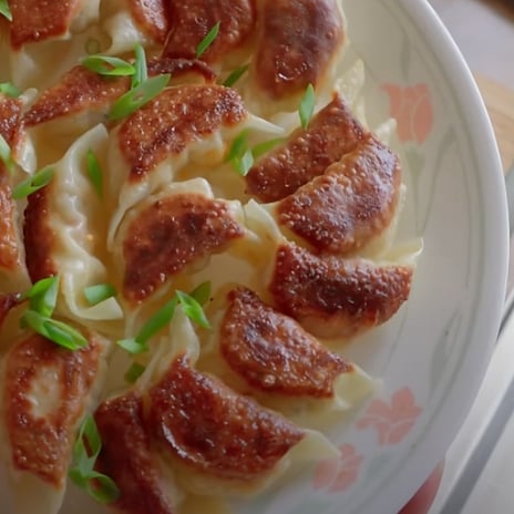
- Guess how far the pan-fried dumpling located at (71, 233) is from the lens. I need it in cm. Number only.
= 49.0
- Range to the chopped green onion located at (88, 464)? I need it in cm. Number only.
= 45.6
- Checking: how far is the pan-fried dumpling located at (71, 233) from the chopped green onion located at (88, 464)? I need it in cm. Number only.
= 9.0
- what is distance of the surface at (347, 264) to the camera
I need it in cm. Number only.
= 47.9
